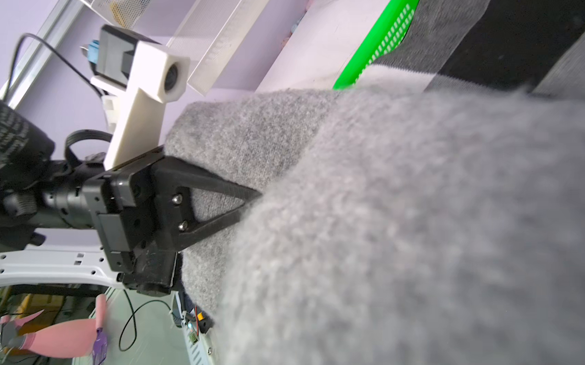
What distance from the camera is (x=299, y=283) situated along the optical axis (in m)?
0.07

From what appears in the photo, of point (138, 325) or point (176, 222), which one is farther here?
point (138, 325)

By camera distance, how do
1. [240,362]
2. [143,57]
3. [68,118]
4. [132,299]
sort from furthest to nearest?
[132,299], [68,118], [143,57], [240,362]

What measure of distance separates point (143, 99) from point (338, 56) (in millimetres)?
439

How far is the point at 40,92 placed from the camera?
1.490 ft

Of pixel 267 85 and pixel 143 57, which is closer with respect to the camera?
pixel 143 57

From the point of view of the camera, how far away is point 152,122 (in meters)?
0.17

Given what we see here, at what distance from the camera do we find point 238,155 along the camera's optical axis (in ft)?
0.53

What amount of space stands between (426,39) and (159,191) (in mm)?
316

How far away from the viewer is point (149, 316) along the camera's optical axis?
0.55 metres

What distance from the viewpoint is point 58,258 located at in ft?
1.13

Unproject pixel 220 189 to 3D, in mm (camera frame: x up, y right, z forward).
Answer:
(-5, -53, 168)

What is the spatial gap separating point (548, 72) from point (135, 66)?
0.994ft

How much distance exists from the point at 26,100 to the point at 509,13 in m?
0.80

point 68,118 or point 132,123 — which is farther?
point 68,118

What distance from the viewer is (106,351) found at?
60.1 cm

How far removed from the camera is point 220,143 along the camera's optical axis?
163 mm

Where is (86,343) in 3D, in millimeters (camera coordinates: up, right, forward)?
(-405, -557, 616)

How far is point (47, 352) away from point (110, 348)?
0.14m

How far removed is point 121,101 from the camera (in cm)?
15.7

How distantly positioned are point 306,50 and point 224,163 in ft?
1.70

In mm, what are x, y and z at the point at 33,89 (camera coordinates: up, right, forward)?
(182, -546, 447)

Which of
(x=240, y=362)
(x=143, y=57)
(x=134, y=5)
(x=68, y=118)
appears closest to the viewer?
(x=240, y=362)
